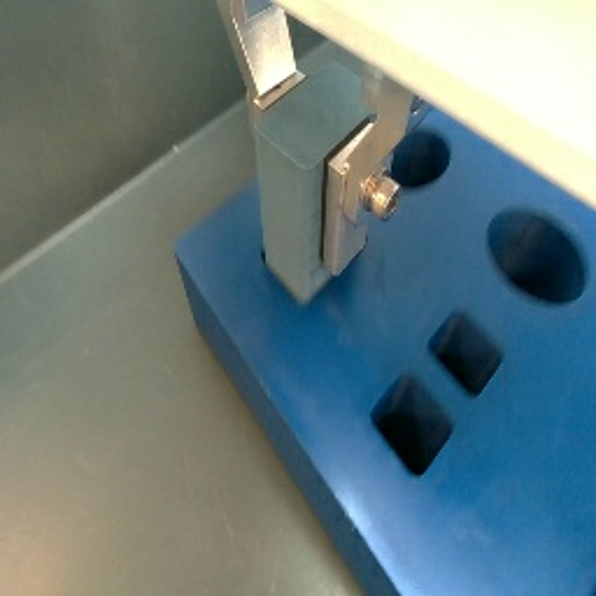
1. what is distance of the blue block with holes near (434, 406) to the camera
~0.130 m.
